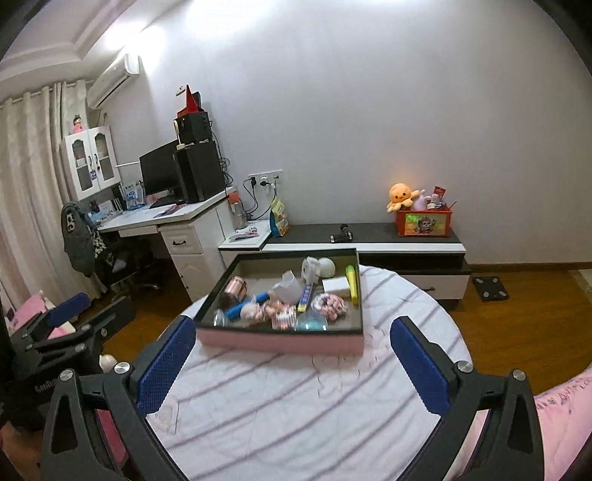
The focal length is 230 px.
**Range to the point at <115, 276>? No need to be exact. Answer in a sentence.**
I'd say 1.5 m.

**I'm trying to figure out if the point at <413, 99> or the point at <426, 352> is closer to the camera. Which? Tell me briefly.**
Going with the point at <426, 352>.

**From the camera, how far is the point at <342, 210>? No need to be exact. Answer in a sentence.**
It's roughly 1.5 m from the lens.

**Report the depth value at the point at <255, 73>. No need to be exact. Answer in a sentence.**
It's roughly 1.2 m from the lens.

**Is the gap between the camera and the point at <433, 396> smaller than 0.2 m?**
yes

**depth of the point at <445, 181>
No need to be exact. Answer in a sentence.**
The camera is 1.2 m from the point at <445, 181>.

